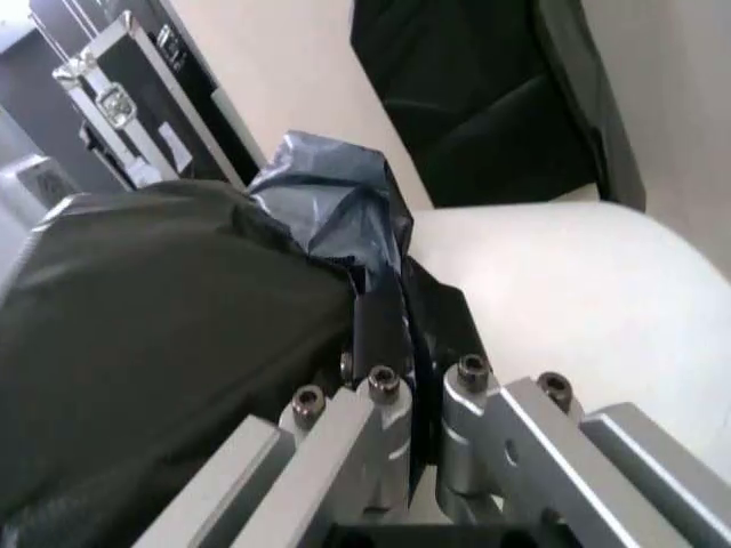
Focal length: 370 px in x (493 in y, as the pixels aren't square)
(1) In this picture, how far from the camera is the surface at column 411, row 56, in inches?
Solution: 15
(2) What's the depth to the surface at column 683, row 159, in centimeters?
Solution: 34
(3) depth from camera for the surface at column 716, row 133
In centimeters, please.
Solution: 31
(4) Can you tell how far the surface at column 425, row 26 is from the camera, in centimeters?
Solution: 37
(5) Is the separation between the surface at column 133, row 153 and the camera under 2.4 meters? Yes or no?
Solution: yes
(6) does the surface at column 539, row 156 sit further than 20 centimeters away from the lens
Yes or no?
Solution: yes
